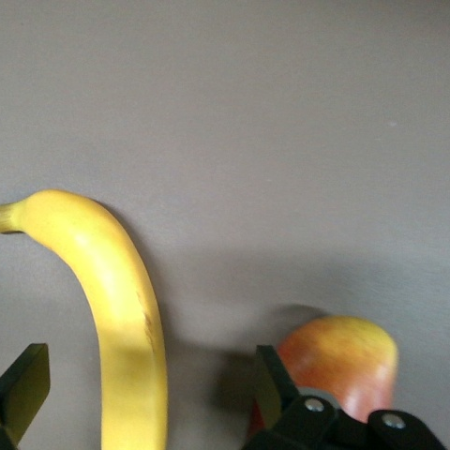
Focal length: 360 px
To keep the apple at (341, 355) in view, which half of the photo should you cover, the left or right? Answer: left
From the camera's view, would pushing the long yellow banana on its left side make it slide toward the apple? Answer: yes
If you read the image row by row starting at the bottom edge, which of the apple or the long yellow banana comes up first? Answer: the apple
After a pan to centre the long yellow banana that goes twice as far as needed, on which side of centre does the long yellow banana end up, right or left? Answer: right
